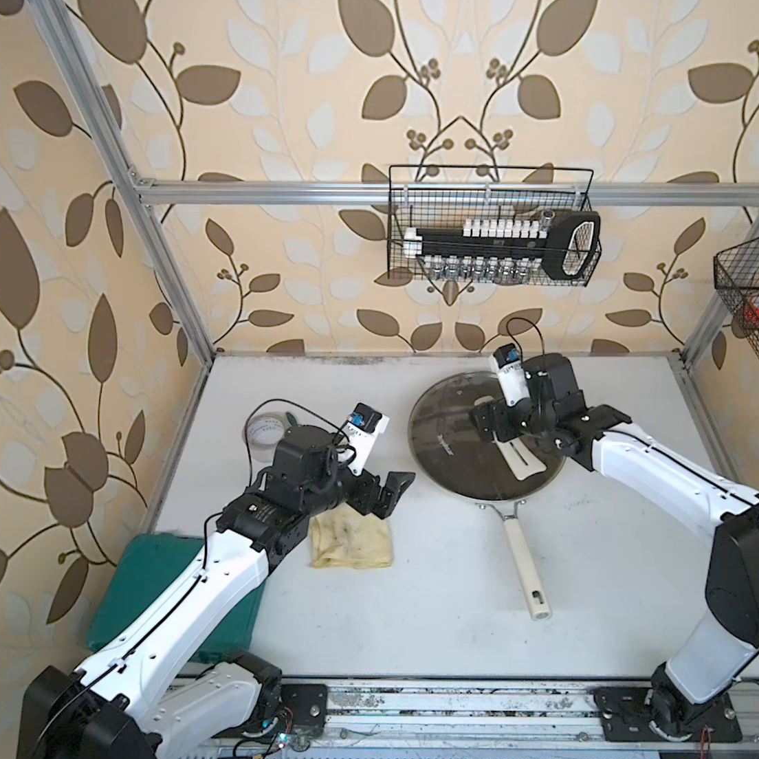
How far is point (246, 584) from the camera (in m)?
0.524
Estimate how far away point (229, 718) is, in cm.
59.7
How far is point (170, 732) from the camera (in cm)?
48.9
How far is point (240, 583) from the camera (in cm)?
51.0
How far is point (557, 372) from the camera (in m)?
0.676
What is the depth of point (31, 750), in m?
0.401
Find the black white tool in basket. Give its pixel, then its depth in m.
(485, 247), 0.847 m
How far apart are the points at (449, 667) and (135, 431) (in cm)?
71.4
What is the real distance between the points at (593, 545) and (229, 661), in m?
0.639
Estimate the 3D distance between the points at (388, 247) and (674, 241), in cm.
60.6
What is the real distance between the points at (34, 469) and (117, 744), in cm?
49.8
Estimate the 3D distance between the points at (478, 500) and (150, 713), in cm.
58.1
